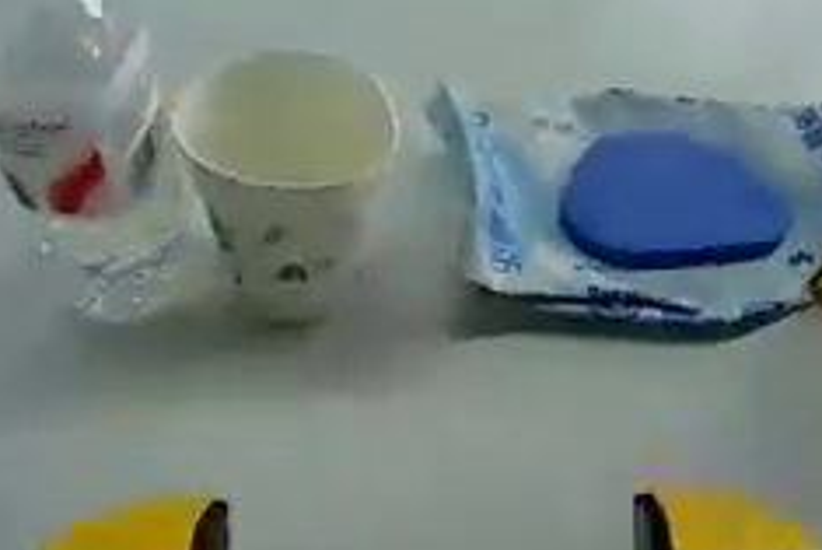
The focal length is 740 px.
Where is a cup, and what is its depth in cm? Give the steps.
Location: (288, 134)
Edges: (211, 216), (395, 140)
Size in pixels = sqrt((395 - 211)**2 + (216 - 140)**2) = 199 px
True size ~ 6.3 cm
Distance from the camera = focal length * true size / size in pixels = 740 * 6.3 / 199 = 23.4 cm
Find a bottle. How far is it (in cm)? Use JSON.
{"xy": [64, 61], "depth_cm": 18.4}
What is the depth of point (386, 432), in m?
0.24
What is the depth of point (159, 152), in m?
0.23
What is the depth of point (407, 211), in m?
0.31
